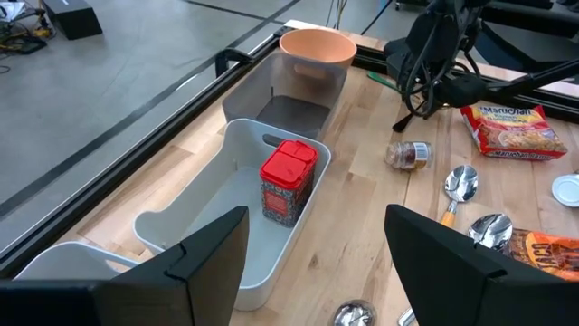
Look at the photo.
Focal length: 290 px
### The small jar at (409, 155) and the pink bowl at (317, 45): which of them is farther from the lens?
the pink bowl

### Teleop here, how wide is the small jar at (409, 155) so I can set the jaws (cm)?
4.1 cm

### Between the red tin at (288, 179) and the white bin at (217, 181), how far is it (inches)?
4.9 in

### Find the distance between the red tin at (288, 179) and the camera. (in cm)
30.5 cm

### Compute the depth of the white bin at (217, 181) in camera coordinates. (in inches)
15.2 in

